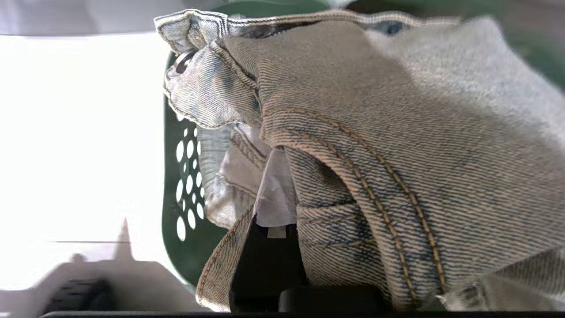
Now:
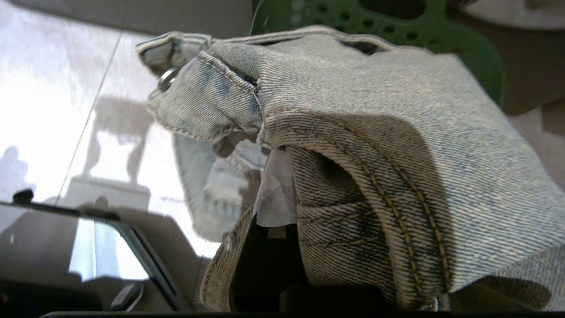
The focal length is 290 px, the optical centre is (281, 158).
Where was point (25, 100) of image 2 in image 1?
out of view
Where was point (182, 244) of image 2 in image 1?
[177, 286]
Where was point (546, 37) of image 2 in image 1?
out of view
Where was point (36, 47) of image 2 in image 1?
out of view
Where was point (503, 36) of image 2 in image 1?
out of view
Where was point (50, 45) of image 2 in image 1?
out of view
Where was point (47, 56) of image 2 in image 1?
out of view
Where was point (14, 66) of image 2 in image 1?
out of view
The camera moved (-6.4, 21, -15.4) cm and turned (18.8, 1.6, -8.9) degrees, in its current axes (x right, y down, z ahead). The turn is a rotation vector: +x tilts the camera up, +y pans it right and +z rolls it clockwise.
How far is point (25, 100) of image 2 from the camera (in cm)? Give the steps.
Same point in image 1: out of view, so can't triangulate
Estimated depth ≈ 65.8 cm
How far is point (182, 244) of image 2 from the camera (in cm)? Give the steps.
Same point in image 1: (177, 286)
Lens distortion: small
With the camera's turn undone = (177, 286) rotated by (-18.8, -1.6, 8.9) degrees = (111, 402)
Shift in y = 402 - 244 = 158 px
Pixels from centre = 402 - 158 = 244 px
Depth = (focal length · move down - pixels from centre · move ahead) / shift = (290 · 21 - 244 · (-15.4)) / 158 = (6090 - (-3757.6)) / 158 = 9847.6 / 158 = 62.3 cm
